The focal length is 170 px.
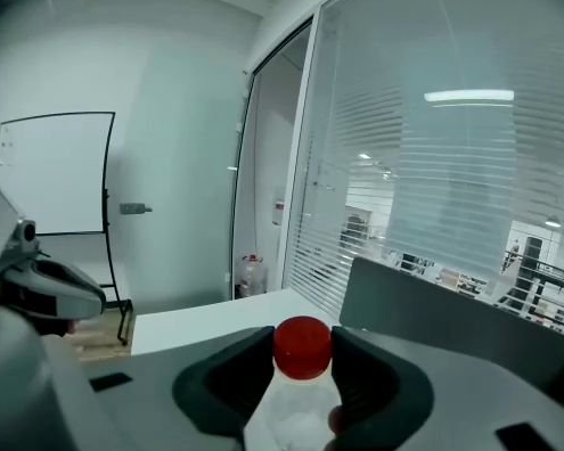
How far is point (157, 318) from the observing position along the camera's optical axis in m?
0.440

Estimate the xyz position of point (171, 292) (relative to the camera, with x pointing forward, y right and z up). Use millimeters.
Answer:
(1320, -980, -558)

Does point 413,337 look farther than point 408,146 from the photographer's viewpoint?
No

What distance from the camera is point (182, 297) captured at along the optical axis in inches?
54.40

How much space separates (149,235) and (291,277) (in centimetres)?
117.1

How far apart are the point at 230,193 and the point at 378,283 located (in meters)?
1.433

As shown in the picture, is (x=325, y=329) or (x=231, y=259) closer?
(x=325, y=329)

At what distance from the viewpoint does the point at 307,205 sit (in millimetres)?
736

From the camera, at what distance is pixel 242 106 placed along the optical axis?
57.38 inches

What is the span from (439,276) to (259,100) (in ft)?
7.273

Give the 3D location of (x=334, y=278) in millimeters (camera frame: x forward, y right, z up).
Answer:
(572, 186, -188)

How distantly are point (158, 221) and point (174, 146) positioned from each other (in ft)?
1.951

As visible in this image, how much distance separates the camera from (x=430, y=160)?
0.342 metres

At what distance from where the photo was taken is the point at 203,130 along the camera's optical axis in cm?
131.6

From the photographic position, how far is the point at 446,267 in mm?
302

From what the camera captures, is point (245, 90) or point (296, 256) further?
point (245, 90)

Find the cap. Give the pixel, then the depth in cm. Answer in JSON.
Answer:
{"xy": [303, 349], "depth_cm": 8.0}

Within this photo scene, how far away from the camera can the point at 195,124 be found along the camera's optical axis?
1271 mm
